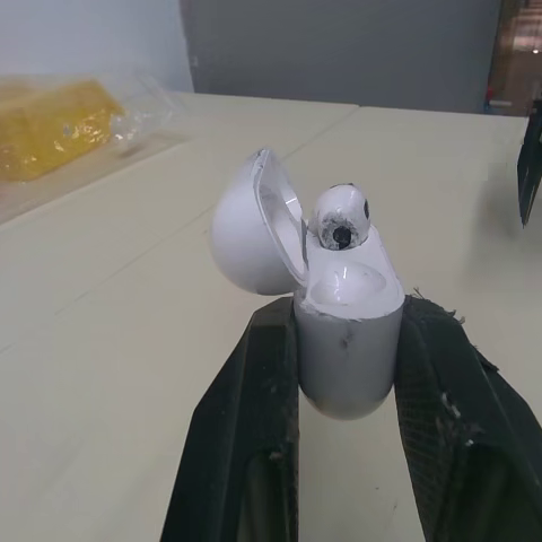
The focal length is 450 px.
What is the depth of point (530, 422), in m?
0.062
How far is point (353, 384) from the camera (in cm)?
7.9
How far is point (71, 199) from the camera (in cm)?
42.1
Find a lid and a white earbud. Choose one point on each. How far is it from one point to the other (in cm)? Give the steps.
Lid: pixel (258, 226), depth ~ 7.7 cm
White earbud: pixel (341, 215), depth ~ 8.4 cm
Gap across the image ~ 1.5 cm
Depth gap = 8.4 - 7.7 = 0.7 cm
Straight-line distance = sqrt(gap across the image**2 + depth gap**2) = sqrt(1.5**2 + 0.7**2) = 1.7 cm
